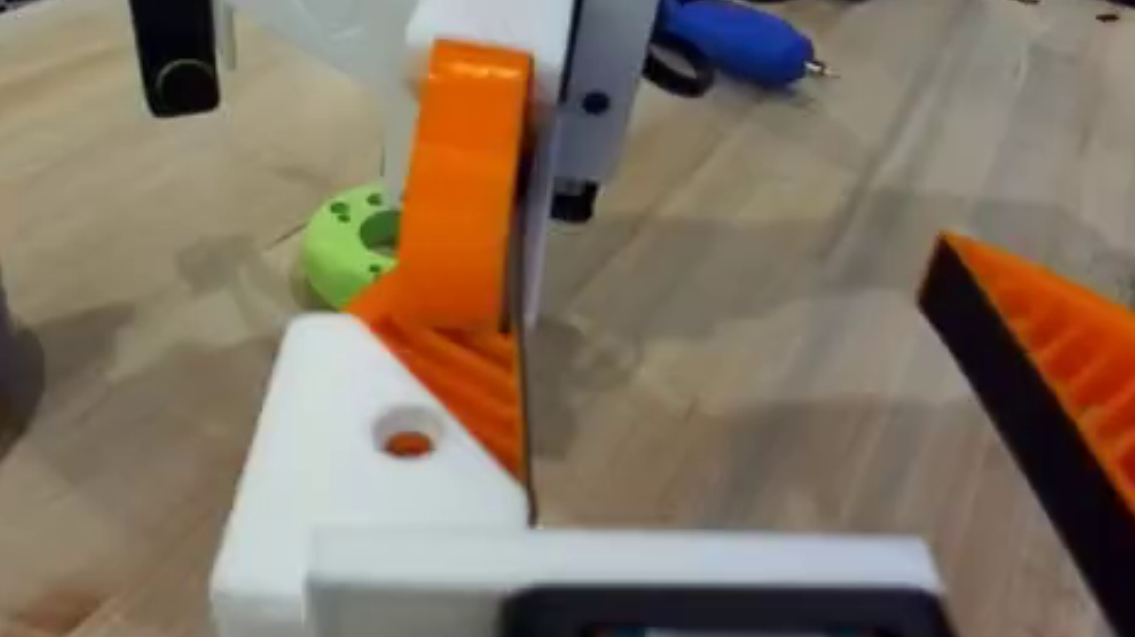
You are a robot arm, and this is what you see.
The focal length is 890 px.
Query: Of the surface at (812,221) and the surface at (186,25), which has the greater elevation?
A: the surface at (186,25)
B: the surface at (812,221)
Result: A
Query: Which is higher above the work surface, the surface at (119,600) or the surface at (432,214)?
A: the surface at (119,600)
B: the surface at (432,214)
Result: B
